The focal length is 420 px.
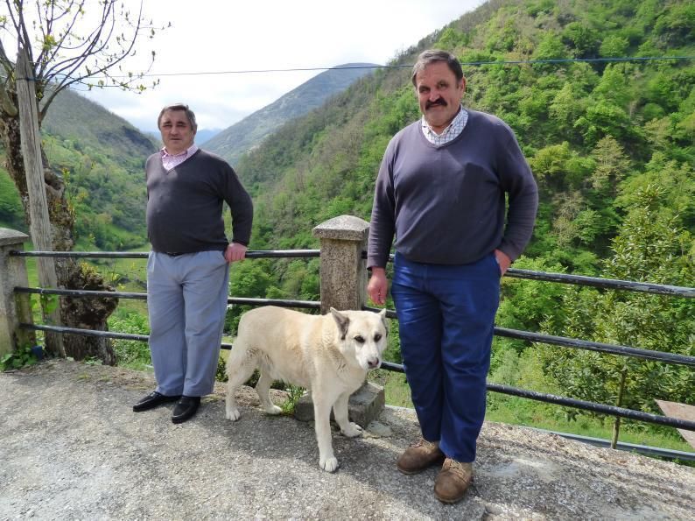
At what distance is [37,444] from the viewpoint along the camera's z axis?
10.2 ft

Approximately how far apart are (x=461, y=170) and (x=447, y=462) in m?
1.74

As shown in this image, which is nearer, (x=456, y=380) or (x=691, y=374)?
(x=456, y=380)

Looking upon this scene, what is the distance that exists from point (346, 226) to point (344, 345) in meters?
1.03

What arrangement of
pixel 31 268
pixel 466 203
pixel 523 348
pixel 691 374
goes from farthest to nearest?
1. pixel 31 268
2. pixel 523 348
3. pixel 691 374
4. pixel 466 203

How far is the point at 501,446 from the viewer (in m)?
3.05

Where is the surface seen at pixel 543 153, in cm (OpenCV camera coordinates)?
(2302, -1257, 4997)

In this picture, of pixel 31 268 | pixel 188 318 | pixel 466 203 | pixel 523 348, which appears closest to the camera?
pixel 466 203

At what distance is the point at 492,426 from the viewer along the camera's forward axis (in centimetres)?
335

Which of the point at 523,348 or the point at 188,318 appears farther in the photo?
the point at 523,348

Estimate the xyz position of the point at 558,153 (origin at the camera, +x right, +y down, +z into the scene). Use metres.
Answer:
(24.75, -12.50, 49.72)

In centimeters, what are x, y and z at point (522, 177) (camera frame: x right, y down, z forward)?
(93, -45, 227)

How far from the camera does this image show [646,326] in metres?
10.0

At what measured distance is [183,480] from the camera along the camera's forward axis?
2.67 m

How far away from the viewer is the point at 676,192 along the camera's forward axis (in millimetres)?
40125

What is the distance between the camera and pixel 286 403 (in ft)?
11.5

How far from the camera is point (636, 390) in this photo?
11.6m

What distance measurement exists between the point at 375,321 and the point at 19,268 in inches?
170

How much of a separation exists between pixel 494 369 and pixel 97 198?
75.0 meters

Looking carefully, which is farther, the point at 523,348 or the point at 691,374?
the point at 523,348

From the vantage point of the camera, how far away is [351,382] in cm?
284

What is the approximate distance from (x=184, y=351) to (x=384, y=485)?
201 cm

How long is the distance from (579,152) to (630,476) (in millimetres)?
60867
